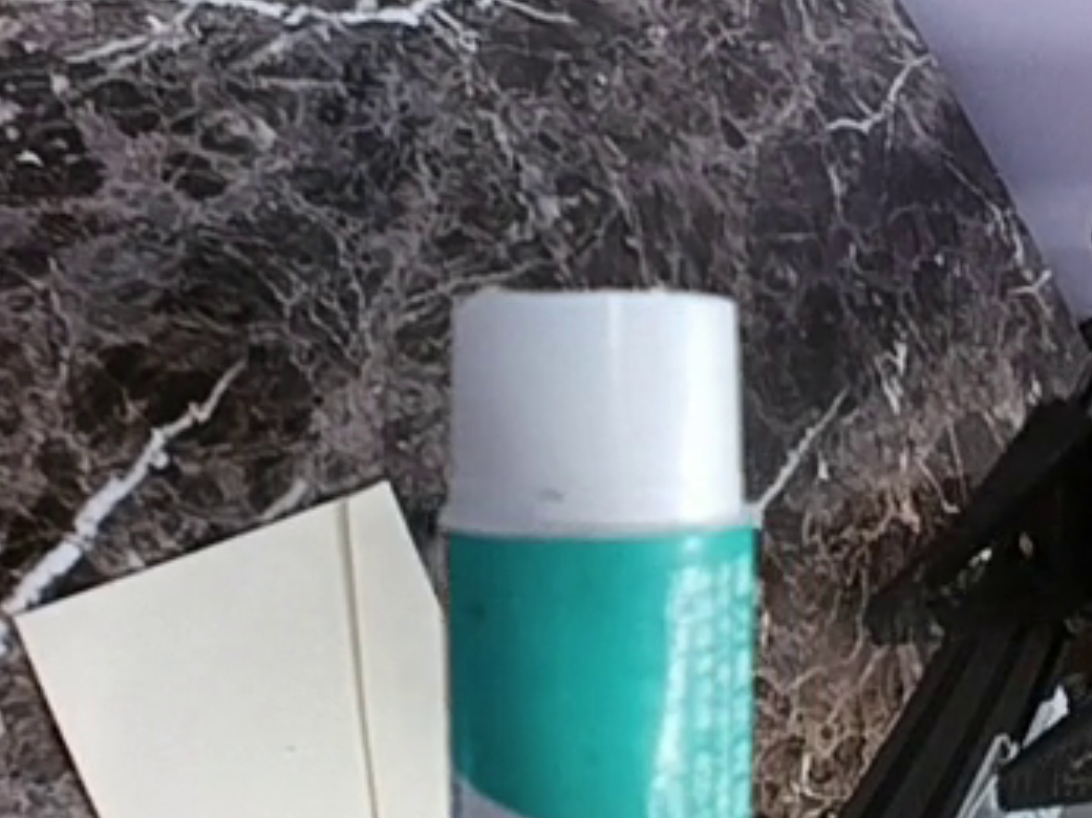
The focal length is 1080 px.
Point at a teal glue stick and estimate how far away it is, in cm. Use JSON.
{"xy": [596, 514], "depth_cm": 6.9}
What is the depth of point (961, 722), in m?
0.432
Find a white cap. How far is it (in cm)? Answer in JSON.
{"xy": [596, 401], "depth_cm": 7.1}
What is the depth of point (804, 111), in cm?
53.4
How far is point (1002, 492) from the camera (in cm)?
25.7
